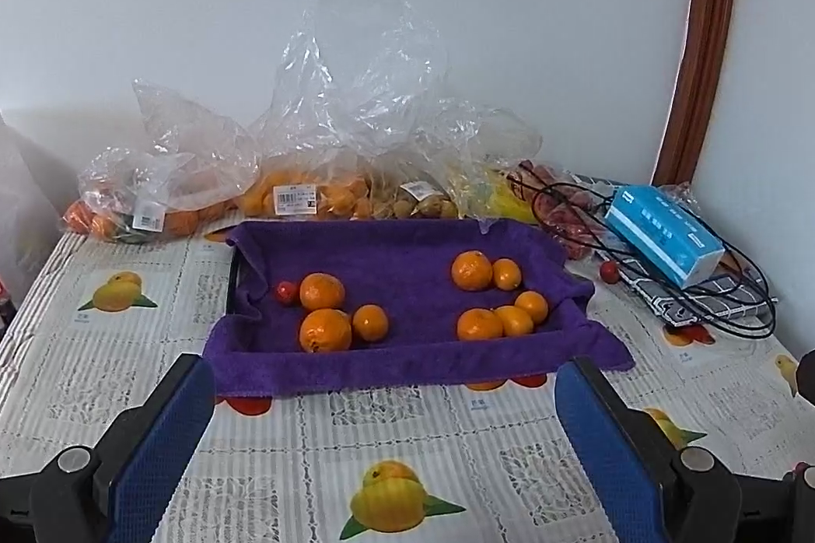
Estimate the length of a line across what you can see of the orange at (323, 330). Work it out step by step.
Physical size ≈ 4.2 cm
Edge pixels: (299, 330), (351, 330)
Apparent size = 351 - 299 = 52 px
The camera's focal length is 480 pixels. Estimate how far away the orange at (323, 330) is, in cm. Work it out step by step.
Depth = focal length · physical size / apparent size = 480 · 4.2 / 52 = 38.8 cm
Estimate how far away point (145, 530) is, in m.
0.067
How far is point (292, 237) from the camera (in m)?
0.526
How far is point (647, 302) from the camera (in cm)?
50.4
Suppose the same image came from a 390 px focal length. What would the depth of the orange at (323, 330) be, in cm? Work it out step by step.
Depth = focal length · physical size / apparent size = 390 · 4.2 / 52 = 31.5 cm
